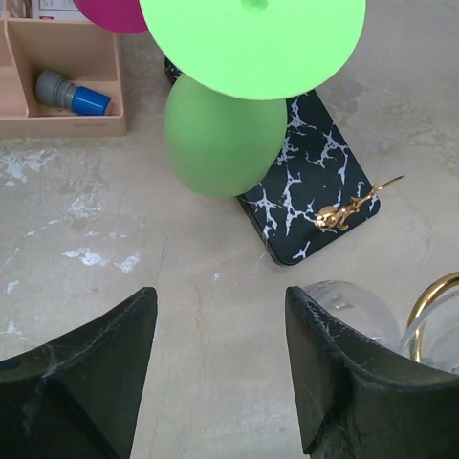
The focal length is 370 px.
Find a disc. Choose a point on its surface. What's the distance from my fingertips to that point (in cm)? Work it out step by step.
Where the fingertips would meet: pixel (220, 295), depth ≈ 14.8 cm
Disc: pixel (256, 50), depth ≈ 11.9 cm
Forward = object depth − fingertip depth = 11.9 − 14.8 = -2.9 cm
Right of the fingertips ≈ 1.3 cm
Down from the fingertips ≈ -8.3 cm
Distance = √(forward² + right² + down²) = √((-2.9)² + 1.3² + (-8.3)²) = 8.9 cm
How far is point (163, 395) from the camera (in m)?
0.354
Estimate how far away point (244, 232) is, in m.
0.397
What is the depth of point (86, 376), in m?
0.079
